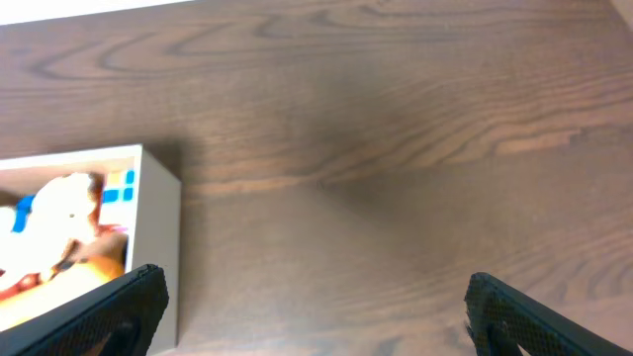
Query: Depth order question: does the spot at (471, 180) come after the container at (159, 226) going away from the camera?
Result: yes
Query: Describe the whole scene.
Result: A brown surface with dark, wavy grain fills most of the view. At the left is part of a white open-topped box holding a white plush-looking item with blue on it and some orange and yellow items. Two dark gripper fingers reach in from the lower corners.
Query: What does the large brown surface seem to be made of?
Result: Wood, or a wood-look material
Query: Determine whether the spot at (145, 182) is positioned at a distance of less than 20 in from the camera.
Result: yes
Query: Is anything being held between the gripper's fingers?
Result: No
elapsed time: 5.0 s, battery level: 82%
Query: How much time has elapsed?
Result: 5.0 s
